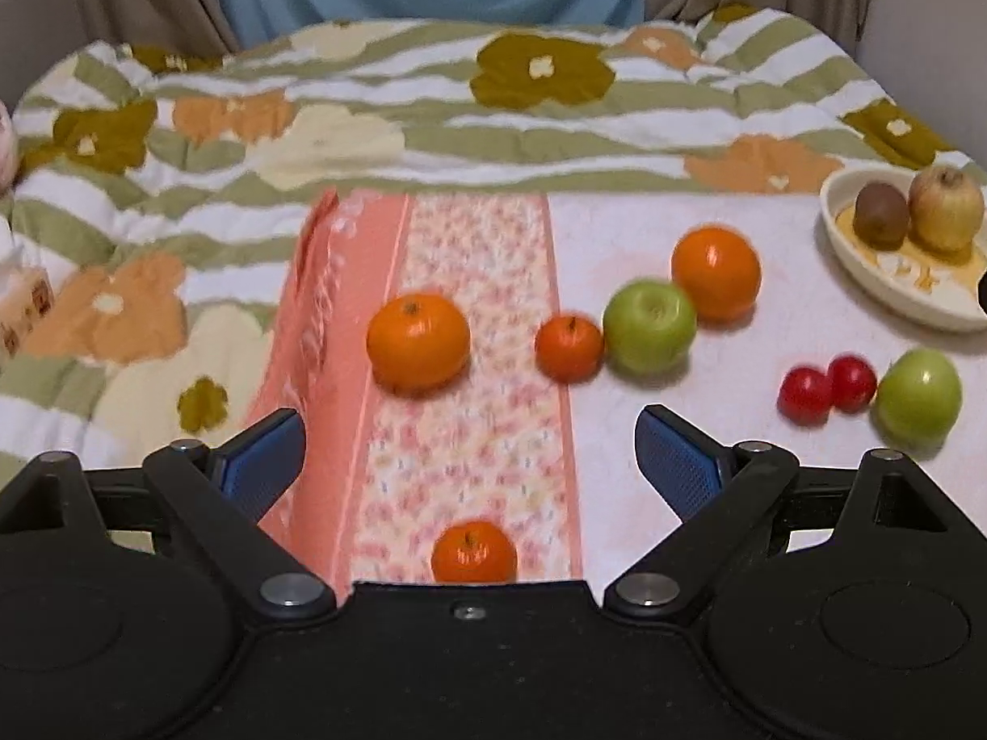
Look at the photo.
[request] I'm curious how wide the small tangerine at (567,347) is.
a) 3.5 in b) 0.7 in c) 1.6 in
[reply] c
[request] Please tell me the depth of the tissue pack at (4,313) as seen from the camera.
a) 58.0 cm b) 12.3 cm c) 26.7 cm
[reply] a
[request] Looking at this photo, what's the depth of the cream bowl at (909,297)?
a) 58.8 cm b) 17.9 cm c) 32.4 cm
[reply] c
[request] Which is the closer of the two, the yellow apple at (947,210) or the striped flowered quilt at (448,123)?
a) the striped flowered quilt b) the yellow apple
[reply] b
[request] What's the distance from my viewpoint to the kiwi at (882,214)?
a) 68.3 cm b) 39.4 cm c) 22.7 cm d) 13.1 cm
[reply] b
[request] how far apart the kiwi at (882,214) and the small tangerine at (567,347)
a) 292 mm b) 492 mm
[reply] a
